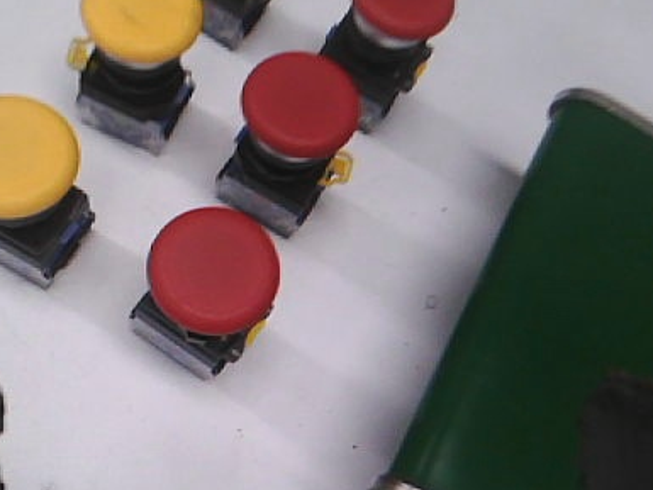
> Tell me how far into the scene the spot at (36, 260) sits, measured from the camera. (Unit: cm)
26.8 cm
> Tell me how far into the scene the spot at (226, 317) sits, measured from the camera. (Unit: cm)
23.2 cm
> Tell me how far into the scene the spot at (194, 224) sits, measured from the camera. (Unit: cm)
23.9 cm
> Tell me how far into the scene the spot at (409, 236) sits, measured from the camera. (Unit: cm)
33.8 cm
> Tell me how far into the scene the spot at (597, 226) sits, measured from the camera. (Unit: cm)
27.9 cm
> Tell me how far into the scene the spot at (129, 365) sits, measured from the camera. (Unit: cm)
29.4 cm
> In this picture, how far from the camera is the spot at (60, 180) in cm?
23.4 cm
